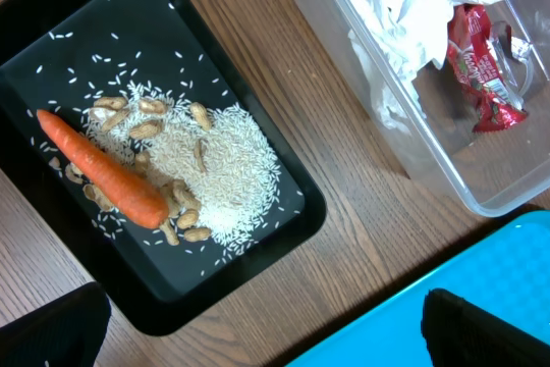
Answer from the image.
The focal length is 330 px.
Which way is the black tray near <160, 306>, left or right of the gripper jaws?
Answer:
left
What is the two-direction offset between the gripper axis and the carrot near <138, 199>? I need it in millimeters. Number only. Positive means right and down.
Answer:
[-103, 54]
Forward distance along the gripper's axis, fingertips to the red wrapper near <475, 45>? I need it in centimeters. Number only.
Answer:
20.6
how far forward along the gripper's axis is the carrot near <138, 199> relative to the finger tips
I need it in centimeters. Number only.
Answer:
15.9
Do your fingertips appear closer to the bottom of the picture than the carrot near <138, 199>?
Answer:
Yep.
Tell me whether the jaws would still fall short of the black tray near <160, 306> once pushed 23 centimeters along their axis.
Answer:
Nope.
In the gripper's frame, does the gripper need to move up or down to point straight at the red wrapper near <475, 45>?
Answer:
up
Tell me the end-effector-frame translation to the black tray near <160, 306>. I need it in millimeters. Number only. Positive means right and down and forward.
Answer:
[-99, 163, 153]
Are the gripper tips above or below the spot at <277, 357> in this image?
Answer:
Above.
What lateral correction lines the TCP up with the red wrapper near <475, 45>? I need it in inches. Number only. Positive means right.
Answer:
6.4
